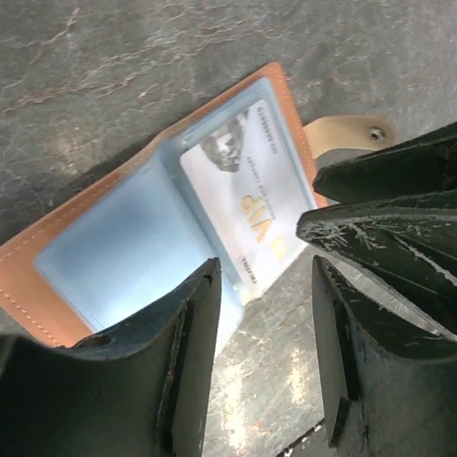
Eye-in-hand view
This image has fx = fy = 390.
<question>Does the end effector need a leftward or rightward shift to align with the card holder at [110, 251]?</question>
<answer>Left</answer>
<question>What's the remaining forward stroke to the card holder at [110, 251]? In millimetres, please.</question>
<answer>8 millimetres</answer>
